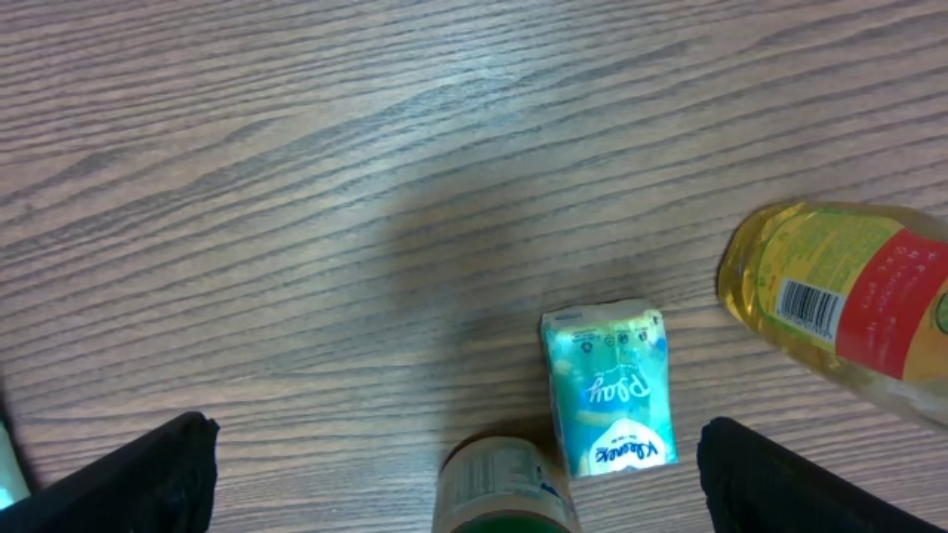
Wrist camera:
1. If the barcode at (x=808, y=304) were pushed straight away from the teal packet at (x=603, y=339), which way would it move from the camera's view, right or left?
Right
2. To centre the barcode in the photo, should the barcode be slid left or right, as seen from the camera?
Left
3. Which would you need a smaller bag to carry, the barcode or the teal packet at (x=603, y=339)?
The barcode
